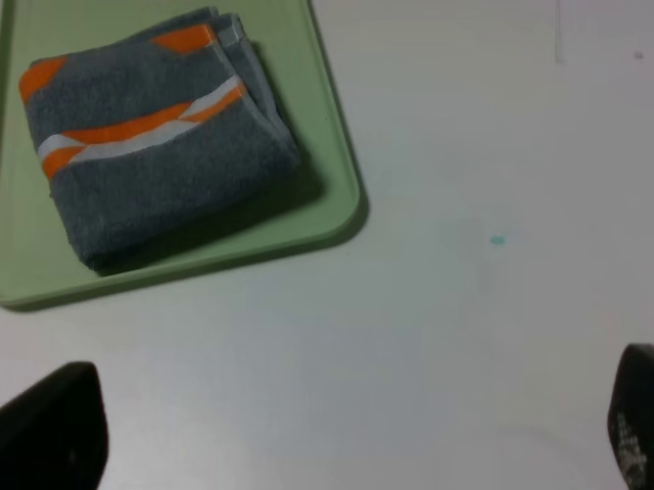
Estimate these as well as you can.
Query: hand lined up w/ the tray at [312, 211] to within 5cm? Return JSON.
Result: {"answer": false}
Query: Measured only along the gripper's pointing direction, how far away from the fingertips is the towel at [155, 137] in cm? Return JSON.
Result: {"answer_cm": 32.7}
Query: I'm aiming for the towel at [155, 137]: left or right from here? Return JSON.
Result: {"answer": "left"}
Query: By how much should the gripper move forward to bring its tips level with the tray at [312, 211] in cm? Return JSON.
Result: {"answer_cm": 30.3}
